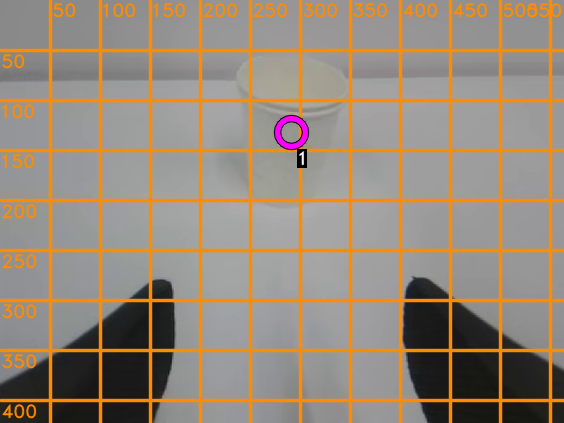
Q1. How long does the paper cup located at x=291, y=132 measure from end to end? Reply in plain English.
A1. Estimated 10.7 cm.

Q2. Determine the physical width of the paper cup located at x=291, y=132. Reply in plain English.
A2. Approximately 6.3 cm.

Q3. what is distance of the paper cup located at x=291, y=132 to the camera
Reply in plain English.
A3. About 27.1 cm.

